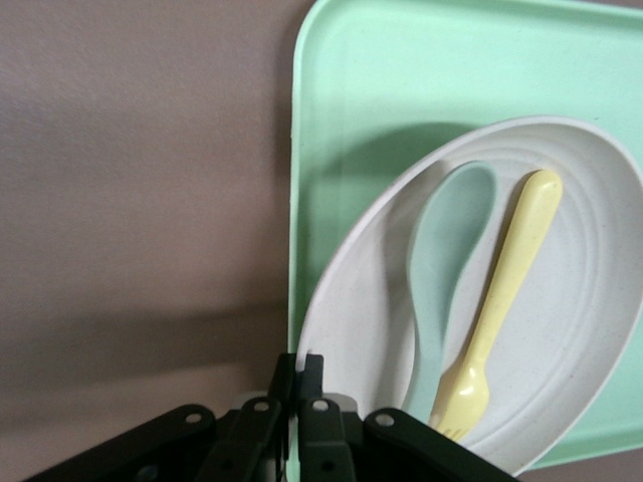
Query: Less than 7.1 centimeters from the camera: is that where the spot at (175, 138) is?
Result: no
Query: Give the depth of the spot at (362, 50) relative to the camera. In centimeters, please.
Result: 15.9 centimeters
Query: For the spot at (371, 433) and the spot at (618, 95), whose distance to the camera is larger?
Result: the spot at (618, 95)
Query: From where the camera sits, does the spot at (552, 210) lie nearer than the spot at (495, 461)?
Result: yes
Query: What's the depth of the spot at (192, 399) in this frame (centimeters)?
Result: 19.2 centimeters
